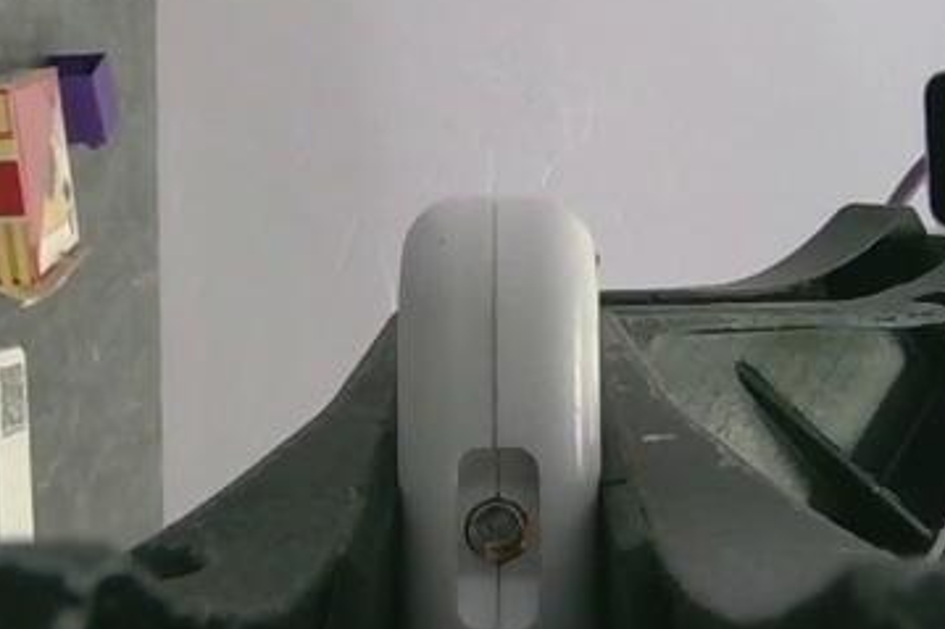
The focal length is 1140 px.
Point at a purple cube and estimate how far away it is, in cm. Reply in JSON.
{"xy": [85, 67], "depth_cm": 58.4}
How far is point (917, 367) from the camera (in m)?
0.222
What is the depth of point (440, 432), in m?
0.092
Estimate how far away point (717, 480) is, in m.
0.091
